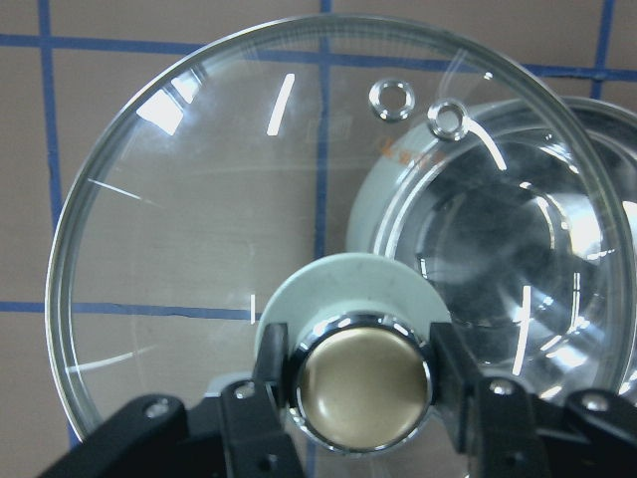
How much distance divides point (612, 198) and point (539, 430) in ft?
0.454

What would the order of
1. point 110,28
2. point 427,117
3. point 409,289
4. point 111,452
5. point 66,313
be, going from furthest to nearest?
point 110,28, point 427,117, point 66,313, point 409,289, point 111,452

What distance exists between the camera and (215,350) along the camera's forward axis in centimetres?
45.4

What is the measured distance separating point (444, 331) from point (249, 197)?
12.06 inches

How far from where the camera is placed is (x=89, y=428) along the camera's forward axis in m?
0.195

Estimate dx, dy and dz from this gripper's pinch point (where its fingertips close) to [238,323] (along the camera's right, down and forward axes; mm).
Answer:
(-99, 47, 304)

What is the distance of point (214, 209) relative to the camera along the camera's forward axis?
1.354ft

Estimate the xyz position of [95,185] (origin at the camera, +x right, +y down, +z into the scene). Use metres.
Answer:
(-0.089, -0.020, 0.179)

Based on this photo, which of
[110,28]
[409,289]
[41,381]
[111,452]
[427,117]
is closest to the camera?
[111,452]

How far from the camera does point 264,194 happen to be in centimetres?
42.5

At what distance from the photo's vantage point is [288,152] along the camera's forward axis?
396 millimetres

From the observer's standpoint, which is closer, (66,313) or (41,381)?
(66,313)

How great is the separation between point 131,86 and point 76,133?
0.066 meters

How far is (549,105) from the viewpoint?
0.193 metres

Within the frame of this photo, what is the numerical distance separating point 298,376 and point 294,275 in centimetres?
4.1

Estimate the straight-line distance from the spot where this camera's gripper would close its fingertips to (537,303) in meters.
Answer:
0.119

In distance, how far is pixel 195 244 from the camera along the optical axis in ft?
1.401

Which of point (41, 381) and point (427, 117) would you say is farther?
point (41, 381)

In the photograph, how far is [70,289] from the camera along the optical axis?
185 mm

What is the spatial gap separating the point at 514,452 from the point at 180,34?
0.418 metres

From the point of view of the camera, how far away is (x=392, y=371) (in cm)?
12.9

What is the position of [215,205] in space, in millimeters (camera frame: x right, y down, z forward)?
(-98, -28, 409)

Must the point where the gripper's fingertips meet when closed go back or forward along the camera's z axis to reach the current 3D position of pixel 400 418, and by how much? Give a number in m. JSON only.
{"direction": "back", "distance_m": 0.029}

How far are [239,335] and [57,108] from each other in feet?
0.862

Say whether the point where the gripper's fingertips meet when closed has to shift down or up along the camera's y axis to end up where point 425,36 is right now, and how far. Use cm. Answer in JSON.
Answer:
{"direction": "up", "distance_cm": 11.9}

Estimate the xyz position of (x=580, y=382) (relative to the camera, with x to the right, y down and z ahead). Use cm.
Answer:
(11.6, 6.7, 21.2)

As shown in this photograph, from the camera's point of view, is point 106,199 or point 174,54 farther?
point 174,54
